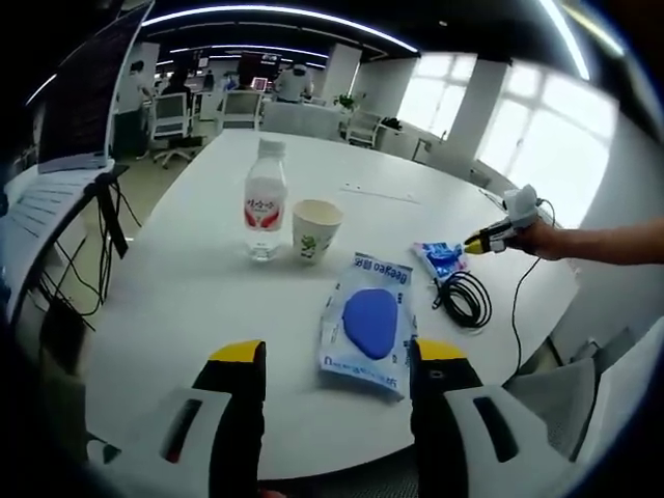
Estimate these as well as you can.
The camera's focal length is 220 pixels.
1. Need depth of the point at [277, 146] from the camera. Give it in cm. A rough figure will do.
Approximately 22 cm.
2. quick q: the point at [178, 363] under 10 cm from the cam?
no
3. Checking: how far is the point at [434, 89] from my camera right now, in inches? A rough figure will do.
Roughly 115 in.
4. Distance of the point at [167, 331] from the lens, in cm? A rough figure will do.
It's about 18 cm away.
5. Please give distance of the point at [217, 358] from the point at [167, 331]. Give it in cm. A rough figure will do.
Just about 18 cm.
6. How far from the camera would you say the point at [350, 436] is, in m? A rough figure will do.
Close to 0.16 m.
